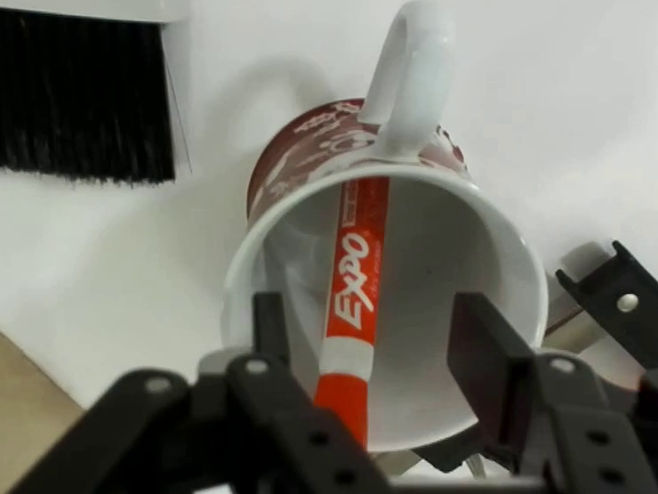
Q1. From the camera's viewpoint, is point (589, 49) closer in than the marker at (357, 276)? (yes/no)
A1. no

